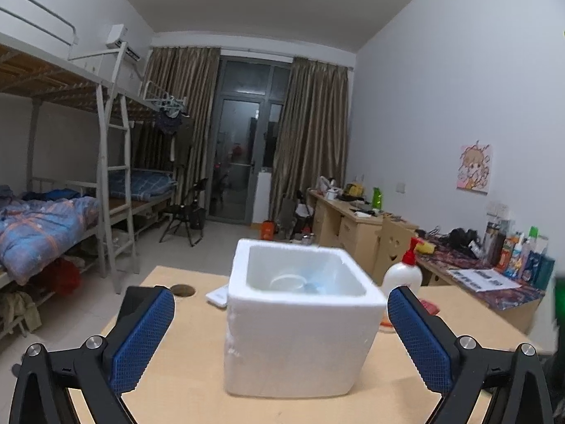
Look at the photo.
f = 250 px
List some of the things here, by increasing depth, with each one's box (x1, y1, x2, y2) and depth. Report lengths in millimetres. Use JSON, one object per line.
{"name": "white styrofoam box", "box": [224, 239, 387, 398], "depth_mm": 239}
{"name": "white paper sheet", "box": [448, 269, 521, 293], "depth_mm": 730}
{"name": "anime poster", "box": [457, 141, 493, 194], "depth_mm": 1237}
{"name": "white air conditioner", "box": [106, 24, 141, 63], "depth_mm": 2014}
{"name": "green bottle", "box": [372, 187, 382, 210], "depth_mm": 2525}
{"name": "wooden desk", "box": [307, 190, 383, 274], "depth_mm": 2583}
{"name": "blue plaid blanket", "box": [109, 170, 177, 201], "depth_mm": 2883}
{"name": "black folding chair", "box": [159, 178, 208, 247], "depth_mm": 2940}
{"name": "brown curtain", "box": [133, 47, 220, 199], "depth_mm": 3277}
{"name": "brown curtain", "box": [270, 58, 349, 220], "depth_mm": 3675}

